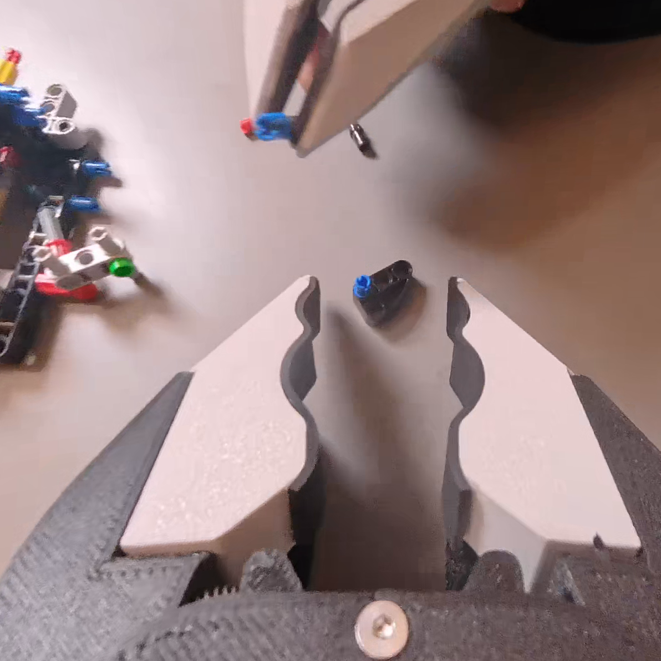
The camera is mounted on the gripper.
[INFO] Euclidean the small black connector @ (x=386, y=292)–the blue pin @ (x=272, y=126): 7 centimeters
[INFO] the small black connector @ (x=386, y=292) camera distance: 15 centimeters
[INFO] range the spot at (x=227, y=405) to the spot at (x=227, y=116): 15 centimeters
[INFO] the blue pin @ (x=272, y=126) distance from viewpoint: 10 centimeters
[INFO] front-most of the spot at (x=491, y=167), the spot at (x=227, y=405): The spot at (x=227, y=405)
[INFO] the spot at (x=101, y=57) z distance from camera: 20 centimeters
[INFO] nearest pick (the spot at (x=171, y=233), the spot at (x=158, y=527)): The spot at (x=158, y=527)
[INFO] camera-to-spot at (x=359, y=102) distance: 10 centimeters
